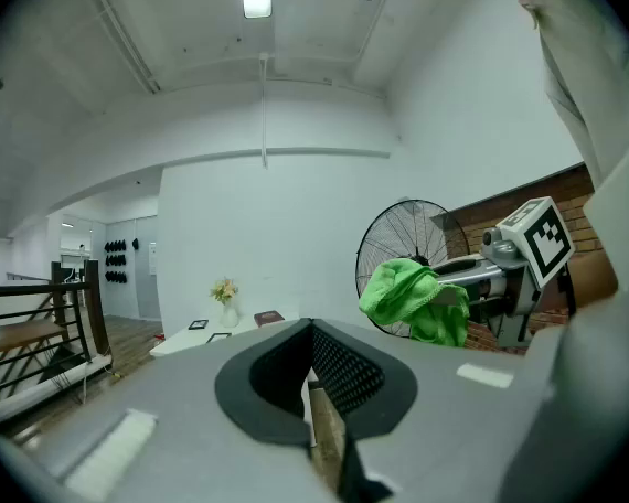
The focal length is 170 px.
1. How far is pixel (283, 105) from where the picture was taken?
roughly 132.8 cm
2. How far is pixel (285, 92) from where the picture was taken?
roughly 134.5 cm
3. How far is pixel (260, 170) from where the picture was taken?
roughly 129.7 cm
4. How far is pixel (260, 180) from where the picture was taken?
roughly 129.2 cm
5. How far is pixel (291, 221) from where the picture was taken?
roughly 132.0 cm
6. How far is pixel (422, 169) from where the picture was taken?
roughly 137.0 cm
